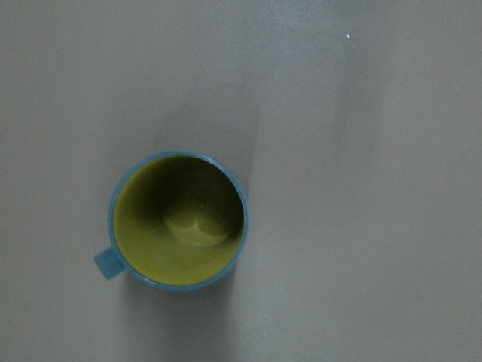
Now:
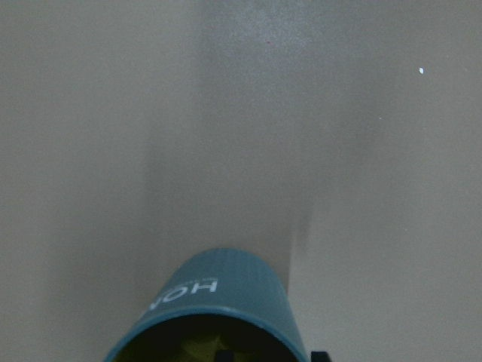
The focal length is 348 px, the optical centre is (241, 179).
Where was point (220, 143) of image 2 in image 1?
[202, 83]
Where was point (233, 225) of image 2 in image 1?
[209, 143]
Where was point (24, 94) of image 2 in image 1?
[64, 43]
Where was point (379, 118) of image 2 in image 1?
[318, 68]
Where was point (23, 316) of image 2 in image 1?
[55, 204]
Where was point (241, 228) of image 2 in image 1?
[215, 146]
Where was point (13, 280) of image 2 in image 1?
[50, 177]
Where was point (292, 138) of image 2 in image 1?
[254, 81]
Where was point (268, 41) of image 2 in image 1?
[240, 10]
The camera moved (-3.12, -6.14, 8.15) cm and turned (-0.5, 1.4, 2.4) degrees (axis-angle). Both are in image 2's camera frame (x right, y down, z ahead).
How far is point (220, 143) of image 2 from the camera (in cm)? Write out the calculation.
Same point in image 1: (202, 83)
Lens distortion: small
Without the rotation = (202, 83) rotated by (0.5, -1.4, -2.4) degrees = (189, 81)
Shift in y = 81 − 143 = -62 px
Pixels from centre = 81 − 179 = -98 px
Depth = (focal length × move down − pixels from centre × move ahead) ÷ shift = (348 × (-6.14) − (-98) × 8.15) ÷ (-62) = (-2136.72 − (-798.7)) ÷ (-62) = -1338.02 ÷ (-62) = 21.6 cm
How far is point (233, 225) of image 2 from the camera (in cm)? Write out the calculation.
Same point in image 1: (209, 143)
Lens distortion: small
Without the rotation = (209, 143) rotated by (0.5, -1.4, -2.4) degrees = (199, 141)
Shift in y = 141 − 225 = -84 px
Pixels from centre = 141 − 179 = -38 px
Depth = (focal length × move down − pixels from centre × move ahead) ÷ shift = (348 × (-6.14) − (-38) × 8.15) ÷ (-84) = (-2136.72 − (-309.7)) ÷ (-84) = -1827.02 ÷ (-84) = 21.8 cm
